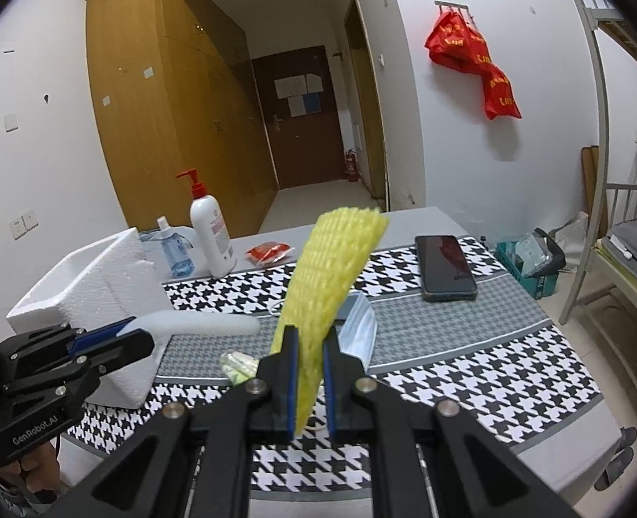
Question: How far is the white styrofoam box at (89, 290) from where the picture was taken? Roughly is fine. Write numbers in words.
Answer: twenty centimetres

Question: The small green-and-white packet at (238, 365) is how far from the camera? Roughly is fine. Write numbers in words.
Answer: twenty-four centimetres

Question: Checking: how far is the little blue bottle at (174, 250) from my camera right now? Roughly is fine. Write numbers in words.
Answer: forty-eight centimetres

Question: Distance of the red packet at (269, 253) from the lens? Roughly is fine. Write numbers in words.
Answer: forty-seven centimetres

Question: Estimate how far from the lens the pump bottle at (212, 237) is. Roughly is fine. Write numbers in words.
Answer: forty-four centimetres

Question: camera to the blue face mask at (355, 327) distance pls
Roughly is fine. Write numbers in words.
Answer: twenty-seven centimetres

Question: How far away does the dark phone at (445, 268) sit from the point where this was shot? Roughly is fine. Write numbers in words.
Answer: thirty-six centimetres

